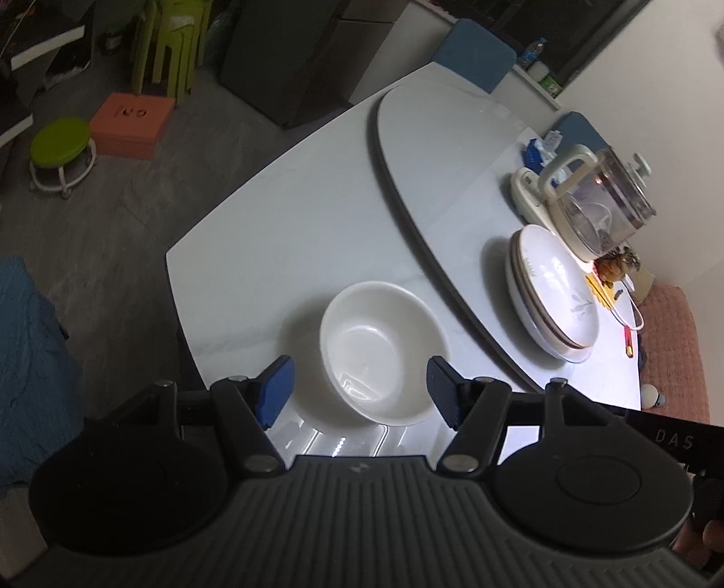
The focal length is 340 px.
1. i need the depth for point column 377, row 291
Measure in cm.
28.9 cm.
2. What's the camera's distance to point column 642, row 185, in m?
0.410 m.
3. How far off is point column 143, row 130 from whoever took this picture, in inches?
41.5 in.
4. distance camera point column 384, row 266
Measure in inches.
14.4 in.
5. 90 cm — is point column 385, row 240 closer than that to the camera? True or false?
True.
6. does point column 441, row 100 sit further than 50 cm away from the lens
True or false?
True.
